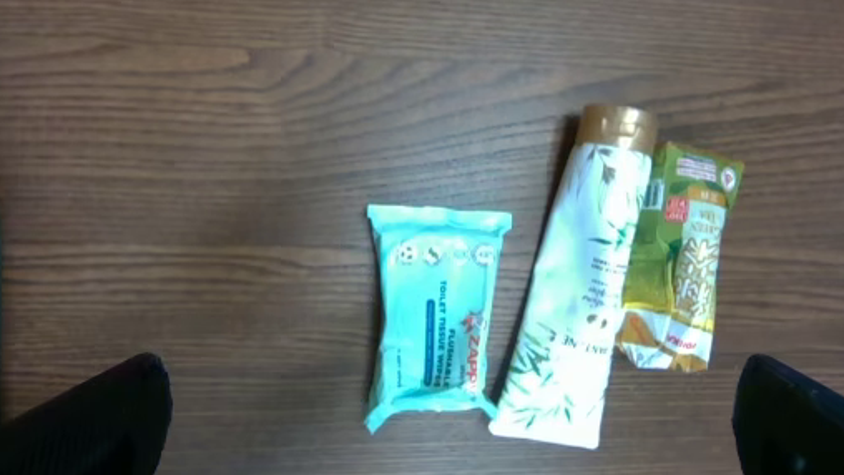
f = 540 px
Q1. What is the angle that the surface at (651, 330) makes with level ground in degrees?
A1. 34

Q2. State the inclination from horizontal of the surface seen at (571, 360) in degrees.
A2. 15

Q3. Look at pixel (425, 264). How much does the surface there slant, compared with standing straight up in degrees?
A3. 88

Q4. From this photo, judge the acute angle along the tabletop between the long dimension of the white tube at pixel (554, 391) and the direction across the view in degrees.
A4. 82

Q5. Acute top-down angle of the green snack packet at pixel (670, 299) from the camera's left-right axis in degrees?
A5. 78

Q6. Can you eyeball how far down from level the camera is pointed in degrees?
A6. 84

